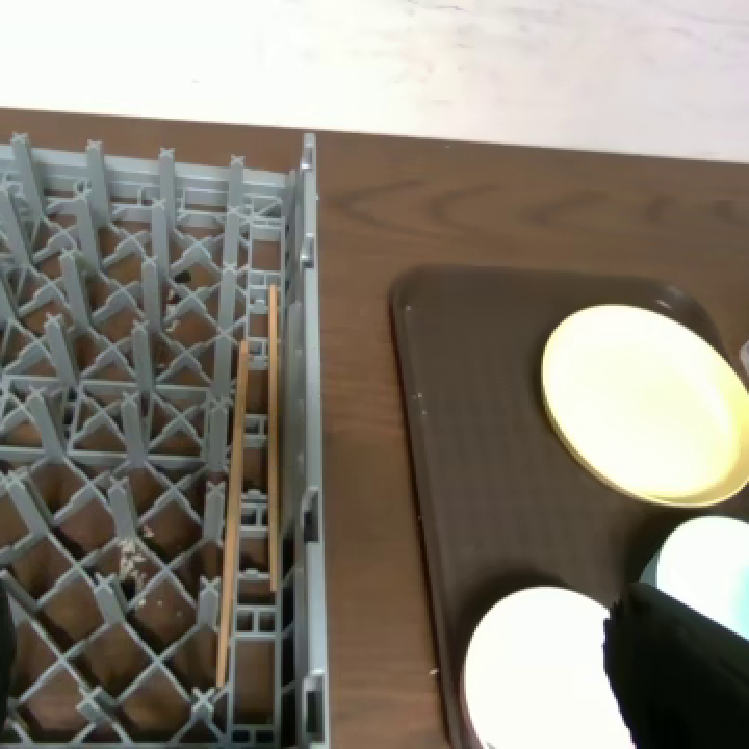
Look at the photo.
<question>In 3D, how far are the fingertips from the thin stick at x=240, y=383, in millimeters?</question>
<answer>403 mm</answer>
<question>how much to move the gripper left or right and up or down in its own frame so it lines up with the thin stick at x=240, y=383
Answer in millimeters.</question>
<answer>left 53 mm, then down 151 mm</answer>
